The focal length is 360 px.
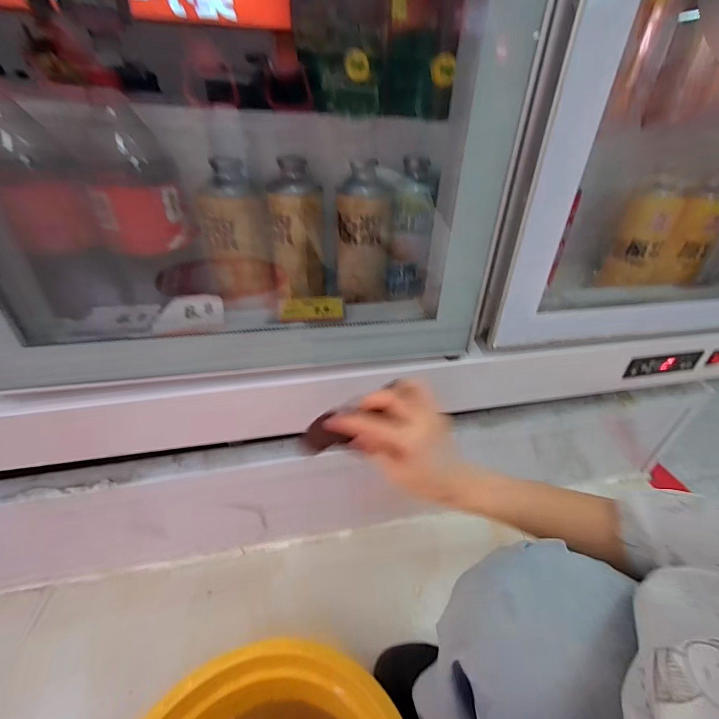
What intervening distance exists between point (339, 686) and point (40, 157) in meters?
0.689

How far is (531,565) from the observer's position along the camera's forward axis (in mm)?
227

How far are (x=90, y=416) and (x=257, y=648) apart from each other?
360 millimetres

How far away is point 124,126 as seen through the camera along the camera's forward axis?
1.368 ft

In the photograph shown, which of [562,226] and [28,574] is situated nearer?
[562,226]

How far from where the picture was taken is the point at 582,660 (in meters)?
0.189

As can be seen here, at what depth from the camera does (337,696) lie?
43.6 cm

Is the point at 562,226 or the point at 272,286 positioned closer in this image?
the point at 562,226

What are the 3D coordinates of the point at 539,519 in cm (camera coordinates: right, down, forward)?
(16.0, 14.1, 31.7)

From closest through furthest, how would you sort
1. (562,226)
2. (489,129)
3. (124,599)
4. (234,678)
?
(489,129)
(562,226)
(234,678)
(124,599)

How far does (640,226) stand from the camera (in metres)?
0.587

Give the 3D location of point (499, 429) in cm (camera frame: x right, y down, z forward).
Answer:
(23.8, 11.7, 60.6)

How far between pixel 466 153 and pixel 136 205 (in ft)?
1.233

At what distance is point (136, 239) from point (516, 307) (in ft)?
1.545

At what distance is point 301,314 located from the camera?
47.4 centimetres

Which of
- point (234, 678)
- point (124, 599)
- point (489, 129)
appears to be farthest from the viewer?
point (124, 599)

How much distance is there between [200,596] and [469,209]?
67.7cm

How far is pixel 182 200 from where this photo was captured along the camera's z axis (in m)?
0.464

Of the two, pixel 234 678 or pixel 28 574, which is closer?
pixel 234 678

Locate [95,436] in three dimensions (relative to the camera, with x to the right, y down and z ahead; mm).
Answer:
(-358, 104, 518)

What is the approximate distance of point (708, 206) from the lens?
1.785 ft

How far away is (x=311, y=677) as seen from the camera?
1.475 feet

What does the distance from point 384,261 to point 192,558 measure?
0.581 meters
